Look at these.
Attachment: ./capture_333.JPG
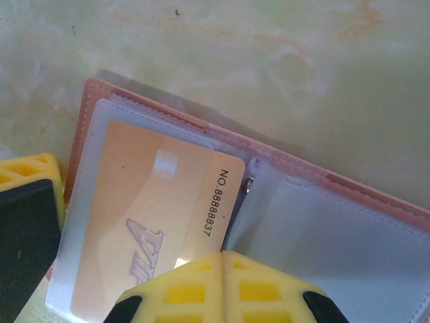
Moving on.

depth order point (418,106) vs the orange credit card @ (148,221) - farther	The orange credit card @ (148,221)
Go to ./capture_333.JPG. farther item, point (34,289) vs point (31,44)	Point (31,44)
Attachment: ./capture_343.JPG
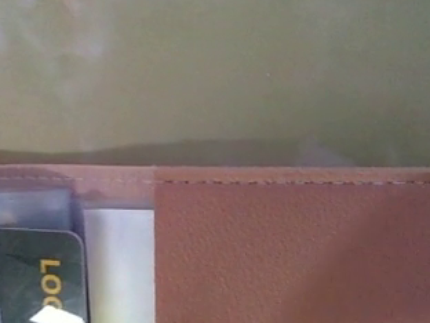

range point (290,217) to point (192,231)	2 centimeters
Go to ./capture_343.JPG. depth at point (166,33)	10 centimeters
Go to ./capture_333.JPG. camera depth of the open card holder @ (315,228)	9 centimeters
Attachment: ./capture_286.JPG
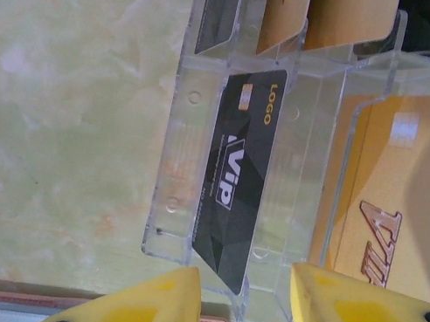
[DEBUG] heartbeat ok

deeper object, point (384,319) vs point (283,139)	Point (283,139)
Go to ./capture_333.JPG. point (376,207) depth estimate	8 centimeters
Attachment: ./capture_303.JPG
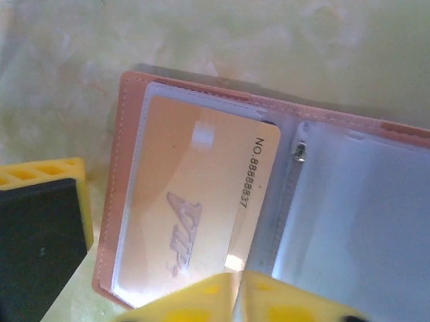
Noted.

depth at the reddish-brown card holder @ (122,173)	14 centimeters
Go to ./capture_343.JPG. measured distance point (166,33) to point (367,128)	4 centimeters
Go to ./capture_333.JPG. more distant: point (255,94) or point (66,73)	Point (66,73)
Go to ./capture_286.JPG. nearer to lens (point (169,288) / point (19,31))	Point (169,288)
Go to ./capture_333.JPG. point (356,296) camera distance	9 centimeters
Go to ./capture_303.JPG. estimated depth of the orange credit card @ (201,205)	12 centimeters
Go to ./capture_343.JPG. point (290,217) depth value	10 centimeters
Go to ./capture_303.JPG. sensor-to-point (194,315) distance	7 centimeters
